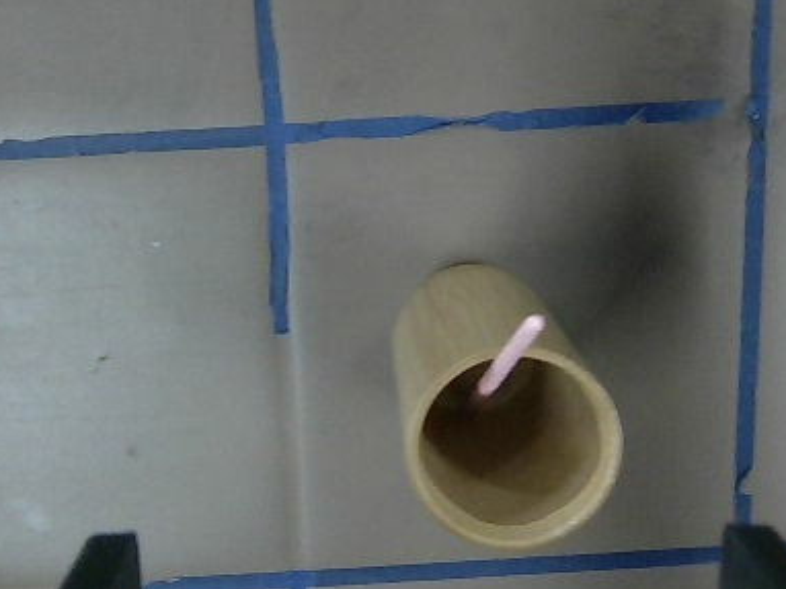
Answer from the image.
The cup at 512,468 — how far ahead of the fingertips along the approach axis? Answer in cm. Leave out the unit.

25.2

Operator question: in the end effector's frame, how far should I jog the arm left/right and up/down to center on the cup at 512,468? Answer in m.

0.056 right, 0.081 down

